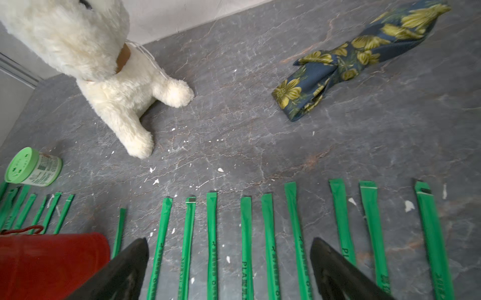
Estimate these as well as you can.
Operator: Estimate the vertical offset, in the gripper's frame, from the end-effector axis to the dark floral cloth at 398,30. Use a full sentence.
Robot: The up/down offset of the dark floral cloth at 398,30 from the tool axis, in the tool frame, is 11.6 centimetres up.
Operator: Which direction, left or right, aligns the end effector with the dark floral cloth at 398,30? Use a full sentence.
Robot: Compared with the jaws, the dark floral cloth at 398,30 is off to the right.
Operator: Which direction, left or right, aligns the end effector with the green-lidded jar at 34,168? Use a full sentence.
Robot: Compared with the jaws, the green-lidded jar at 34,168 is off to the left.
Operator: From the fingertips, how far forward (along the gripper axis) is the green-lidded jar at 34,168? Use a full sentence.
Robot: Projected onto the approach axis, the distance from the fingertips to the green-lidded jar at 34,168 comes to 20.8 centimetres.
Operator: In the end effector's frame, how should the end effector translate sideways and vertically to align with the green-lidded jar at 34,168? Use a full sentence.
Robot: Aligning the claw with the green-lidded jar at 34,168 in the end effector's frame takes 38.1 centimetres left and 8.4 centimetres down.
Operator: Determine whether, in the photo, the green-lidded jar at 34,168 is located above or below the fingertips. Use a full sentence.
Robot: The green-lidded jar at 34,168 appears above the fingertips in the photo.
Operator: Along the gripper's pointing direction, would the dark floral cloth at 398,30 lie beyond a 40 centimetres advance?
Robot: no
